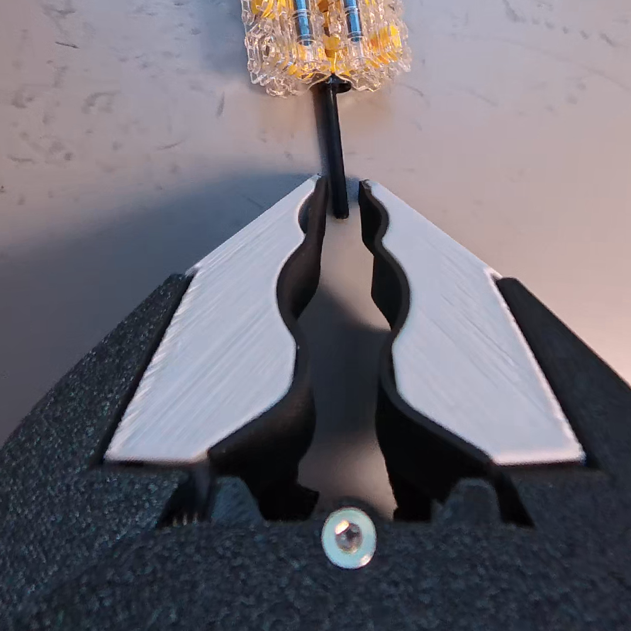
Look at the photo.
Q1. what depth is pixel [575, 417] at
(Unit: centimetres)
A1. 7.0 cm

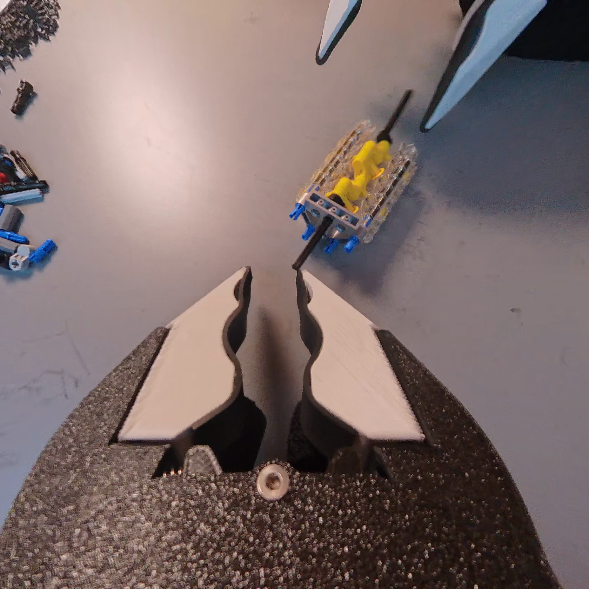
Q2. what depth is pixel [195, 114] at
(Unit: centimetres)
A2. 20.3 cm

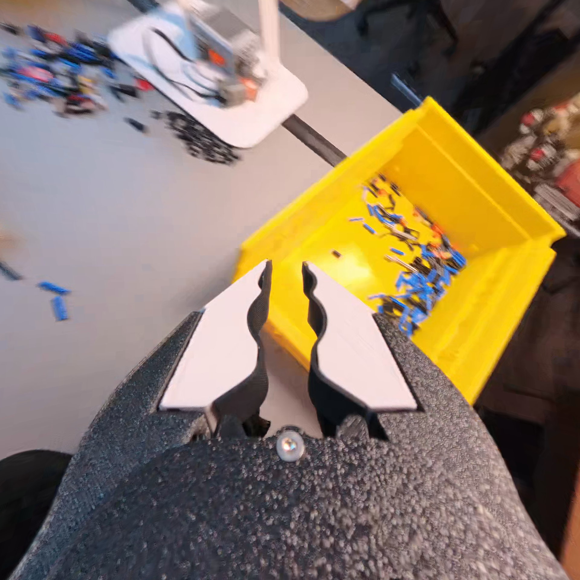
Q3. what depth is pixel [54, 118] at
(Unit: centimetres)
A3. 27.6 cm

